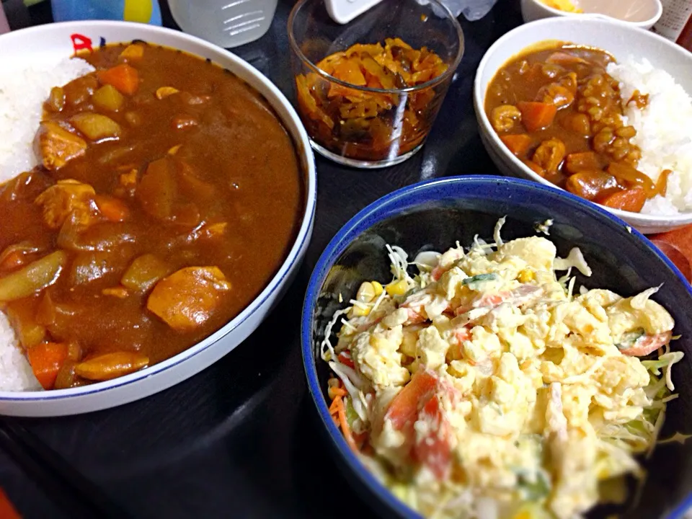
width check, the chicken piece at (x=188, y=296) vs 0.5 inches: is it wider
Format: JSON
Answer:
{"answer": true}
Looking at this photo, what's the depth of the chicken piece at (x=188, y=296)? Use inches. Format: JSON
Answer:
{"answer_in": 16.6}
